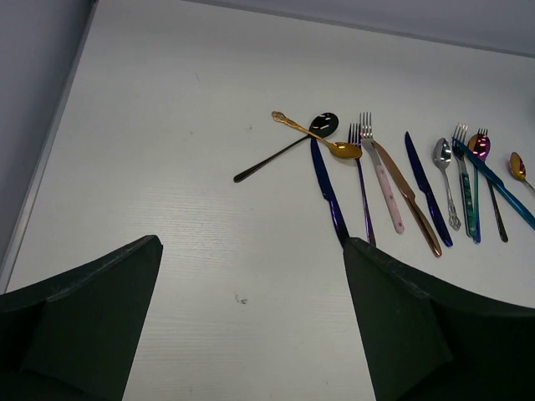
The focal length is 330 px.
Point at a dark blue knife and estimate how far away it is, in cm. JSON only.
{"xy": [420, 177], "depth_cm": 54.5}
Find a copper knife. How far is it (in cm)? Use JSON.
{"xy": [407, 192], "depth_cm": 52.8}
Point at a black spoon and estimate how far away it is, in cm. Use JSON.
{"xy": [323, 124], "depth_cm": 53.6}
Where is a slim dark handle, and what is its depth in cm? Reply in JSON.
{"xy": [244, 175], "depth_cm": 49.5}
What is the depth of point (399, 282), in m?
0.09
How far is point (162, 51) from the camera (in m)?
0.57
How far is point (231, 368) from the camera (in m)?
0.39
